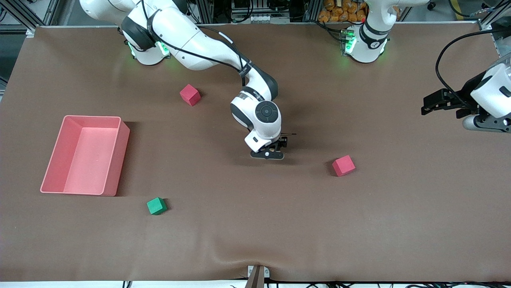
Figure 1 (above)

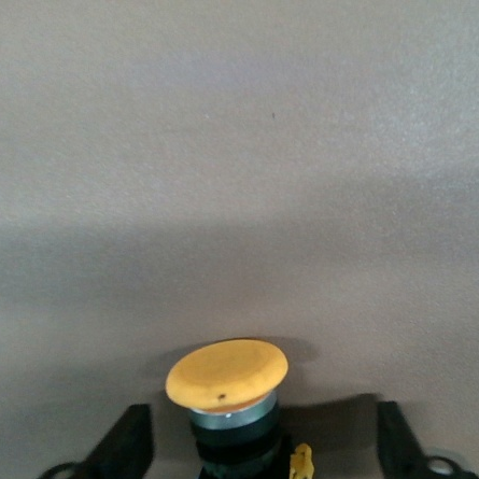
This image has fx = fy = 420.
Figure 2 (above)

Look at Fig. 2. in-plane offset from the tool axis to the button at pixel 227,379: 0.4 inches to the left and 1.0 inches up.
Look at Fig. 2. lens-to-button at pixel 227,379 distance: 5.2 inches.
